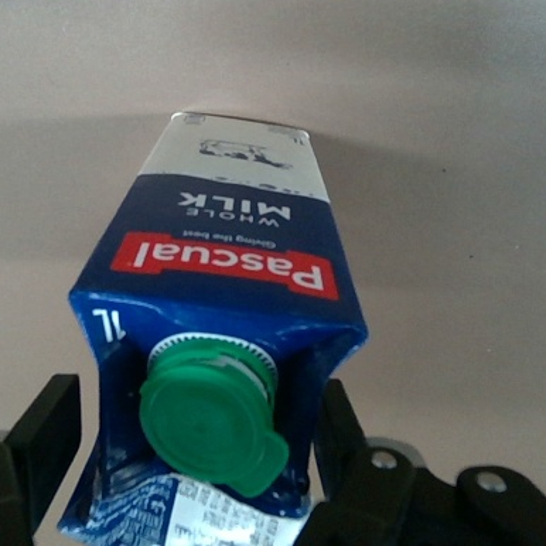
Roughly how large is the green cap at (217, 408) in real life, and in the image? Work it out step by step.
True span ~ 3.2 cm
Edges: (198, 477), (237, 344)
Apparent span = sqrt((237 - 198)**2 + (477 - 344)**2) = 139 px
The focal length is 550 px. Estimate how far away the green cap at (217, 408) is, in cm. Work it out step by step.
Depth = focal length * true span / apparent span = 550 * 3.2 / 139 = 12.7 cm
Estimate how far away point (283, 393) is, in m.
0.132
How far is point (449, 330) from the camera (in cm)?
34.6
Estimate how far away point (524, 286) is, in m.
0.332
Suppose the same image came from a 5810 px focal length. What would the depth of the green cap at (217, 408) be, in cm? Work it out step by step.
Depth = focal length * true span / apparent span = 5810 * 3.2 / 139 = 133.8 cm
